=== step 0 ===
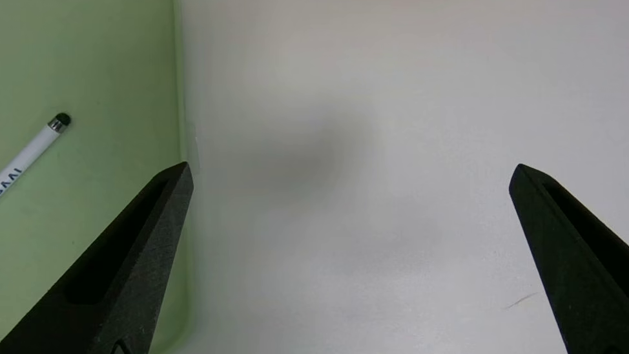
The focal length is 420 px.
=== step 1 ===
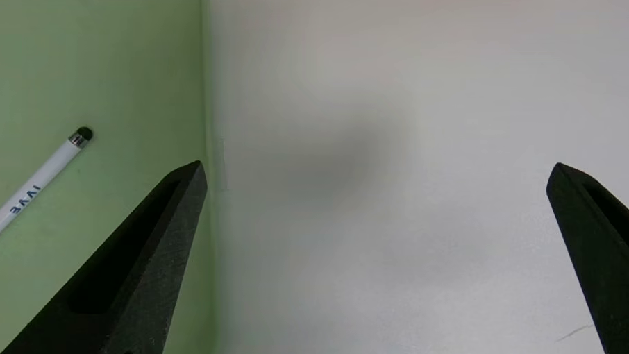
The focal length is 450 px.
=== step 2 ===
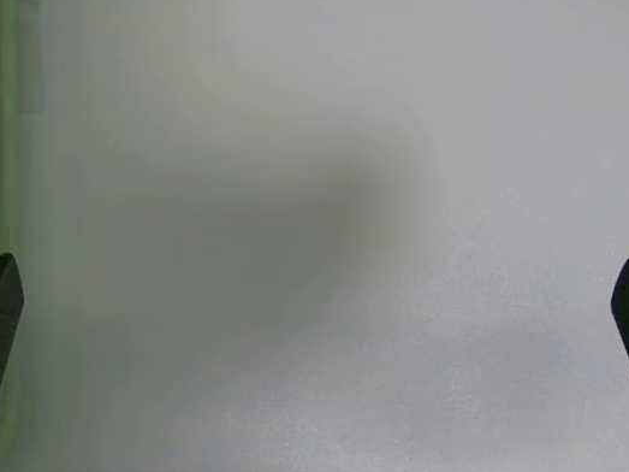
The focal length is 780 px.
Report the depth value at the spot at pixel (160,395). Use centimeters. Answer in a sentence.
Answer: As far as I can tell, the spot at pixel (160,395) is 21.8 cm from the camera.
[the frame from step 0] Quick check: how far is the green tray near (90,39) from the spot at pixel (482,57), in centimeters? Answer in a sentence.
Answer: Taking depth into account, the green tray near (90,39) and the spot at pixel (482,57) are 24.6 cm apart.
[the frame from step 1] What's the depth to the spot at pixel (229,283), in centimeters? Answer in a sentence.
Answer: The scene depth at the spot at pixel (229,283) is 25.8 cm.
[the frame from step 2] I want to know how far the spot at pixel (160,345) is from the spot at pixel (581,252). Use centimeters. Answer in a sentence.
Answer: The distance separating the spot at pixel (160,345) and the spot at pixel (581,252) is roughly 12.3 cm.
